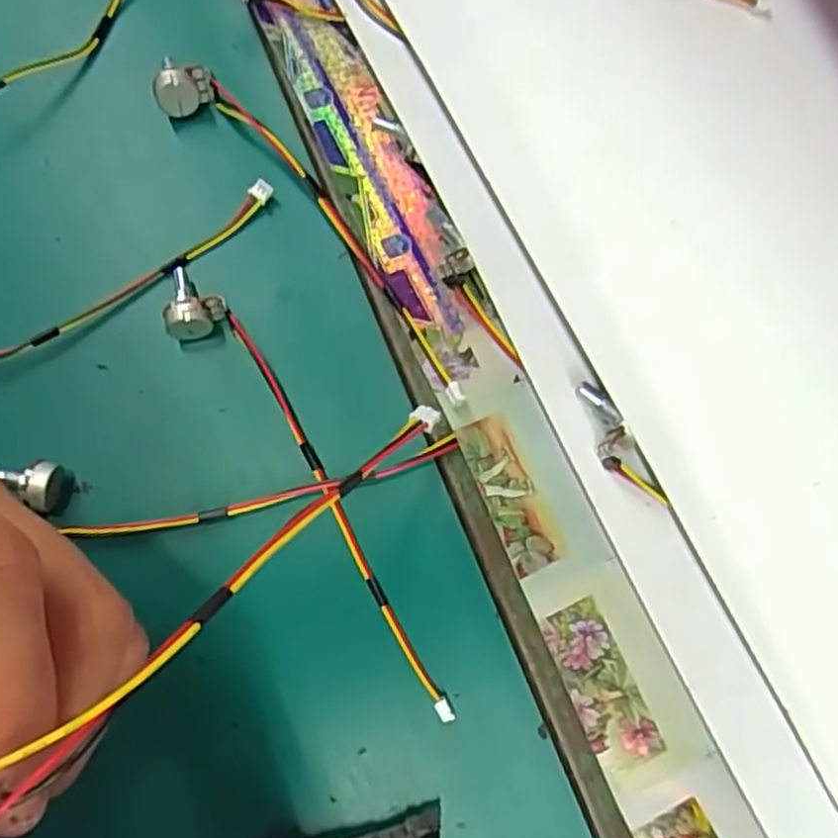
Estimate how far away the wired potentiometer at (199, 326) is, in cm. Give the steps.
Edge pixels: (166, 305), (455, 715)
Real size ≈ 16.9 cm
Size in pixels = √((455 - 166)² + (715 - 305)²) = 502 px
Focal length ≈ 760 px
Distance from the camera = focal length · real size / size in pixels = 760 · 16.9 / 502 = 25.6 cm
